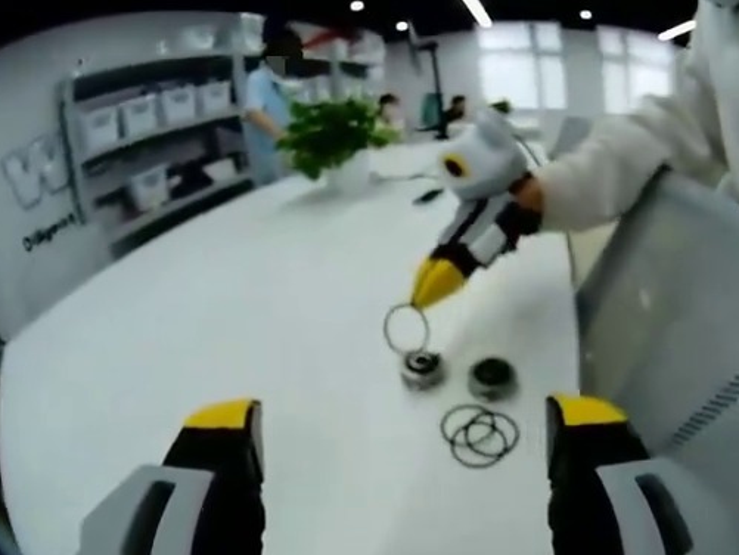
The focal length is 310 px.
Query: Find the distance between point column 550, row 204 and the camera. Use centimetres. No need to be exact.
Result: 27 cm
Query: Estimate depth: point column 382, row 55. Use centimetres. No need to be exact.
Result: 399 cm
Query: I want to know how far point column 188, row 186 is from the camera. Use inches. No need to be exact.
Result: 86 in
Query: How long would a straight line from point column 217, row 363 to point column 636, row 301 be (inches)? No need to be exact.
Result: 19 in
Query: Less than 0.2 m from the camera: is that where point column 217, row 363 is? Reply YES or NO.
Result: NO
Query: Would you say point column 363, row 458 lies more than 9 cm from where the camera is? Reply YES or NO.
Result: YES
